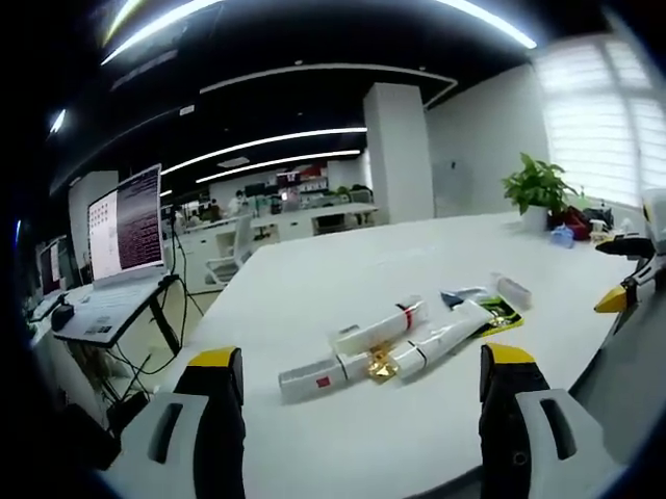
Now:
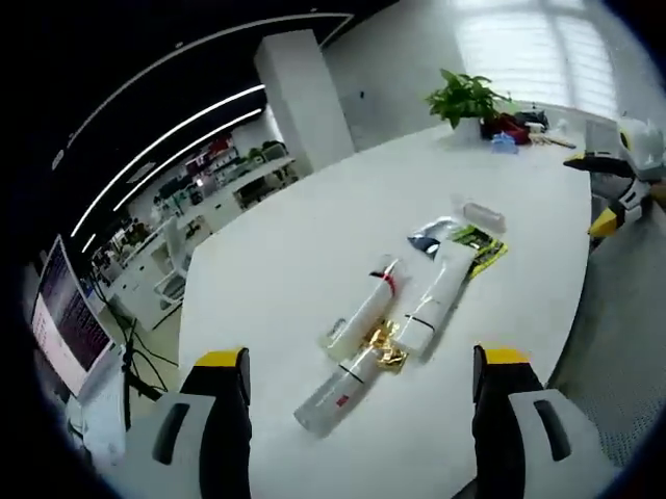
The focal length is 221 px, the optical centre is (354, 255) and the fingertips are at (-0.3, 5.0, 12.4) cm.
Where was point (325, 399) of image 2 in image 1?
[311, 375]
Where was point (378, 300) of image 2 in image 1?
[392, 326]
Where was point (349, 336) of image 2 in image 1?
[356, 339]
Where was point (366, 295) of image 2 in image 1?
[384, 317]
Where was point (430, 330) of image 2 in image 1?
[422, 360]
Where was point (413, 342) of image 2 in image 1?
[404, 364]
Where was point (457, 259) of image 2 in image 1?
[473, 317]
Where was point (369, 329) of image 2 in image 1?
[376, 345]
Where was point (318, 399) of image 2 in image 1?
[306, 373]
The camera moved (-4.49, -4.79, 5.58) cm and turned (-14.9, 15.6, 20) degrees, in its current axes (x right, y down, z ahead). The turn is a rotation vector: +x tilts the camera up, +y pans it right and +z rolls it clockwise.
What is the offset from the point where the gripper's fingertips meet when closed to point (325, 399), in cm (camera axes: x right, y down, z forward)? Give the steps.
Same point in image 1: (311, 375)
Lens distortion: too large to triangulate
Estimated depth ~ 19.2 cm
Right of the camera ~ -3.1 cm
Down from the camera ~ 15.0 cm
From the fingertips = (right, down, depth) - fingertips = (-3.1, 15.0, 19.2) - (-0.3, 5.0, 12.4) = (-2.8, 10.0, 6.8) cm
If I closed now, would that point be between the fingertips? no
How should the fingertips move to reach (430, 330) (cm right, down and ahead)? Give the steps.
Same point in image 1: (422, 360)
Lens distortion: too large to triangulate
Estimated depth ~ 22.8 cm
Right of the camera ~ 8.5 cm
Down from the camera ~ 8.4 cm
From the fingertips = (right, down, depth) - fingertips = (8.5, 8.4, 22.8) - (-0.3, 5.0, 12.4) = (8.8, 3.4, 10.4) cm
If I closed now, would that point be between the fingertips? no
